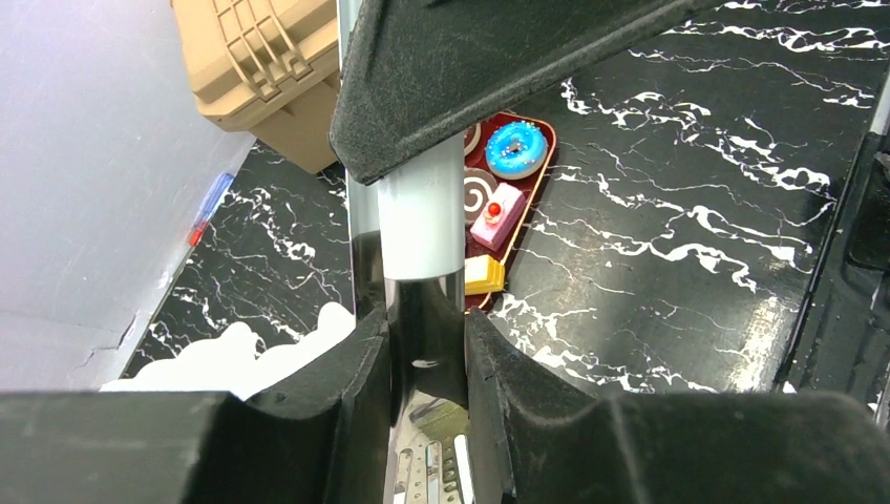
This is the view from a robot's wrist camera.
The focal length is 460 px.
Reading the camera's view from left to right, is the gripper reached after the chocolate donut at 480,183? No
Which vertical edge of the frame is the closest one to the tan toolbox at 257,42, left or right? Left
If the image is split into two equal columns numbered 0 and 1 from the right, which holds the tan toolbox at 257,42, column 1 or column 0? Column 1
